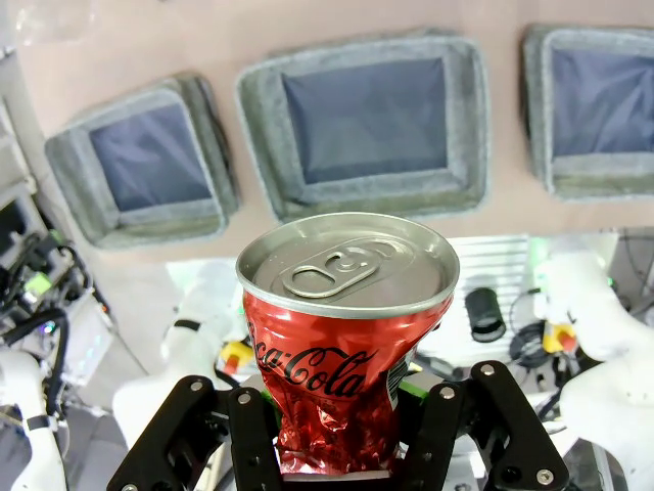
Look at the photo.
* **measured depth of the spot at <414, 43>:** 34.2 centimeters
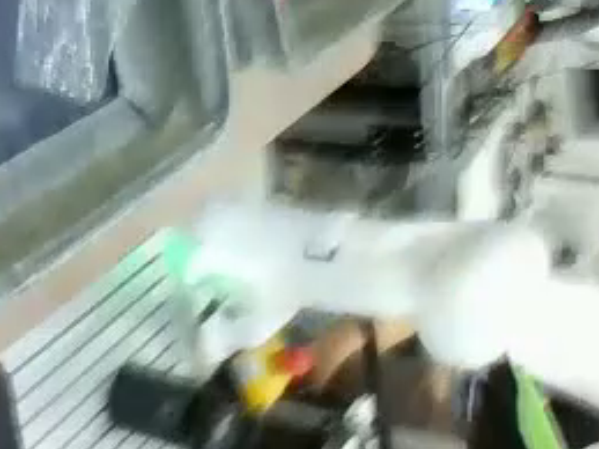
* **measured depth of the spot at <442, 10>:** 192.2 centimeters
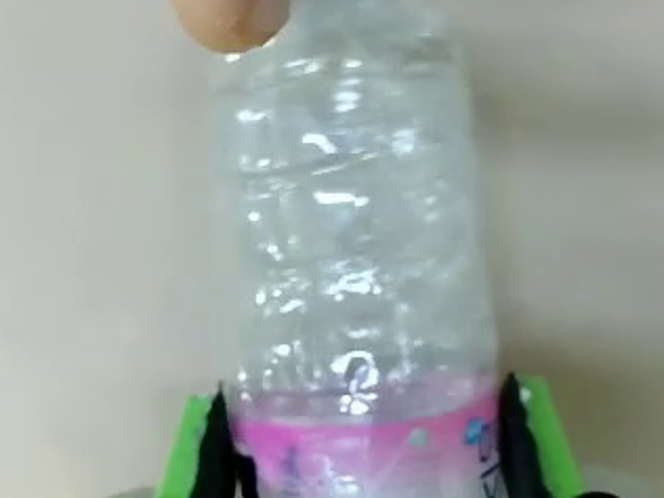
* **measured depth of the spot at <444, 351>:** 13.4 centimeters
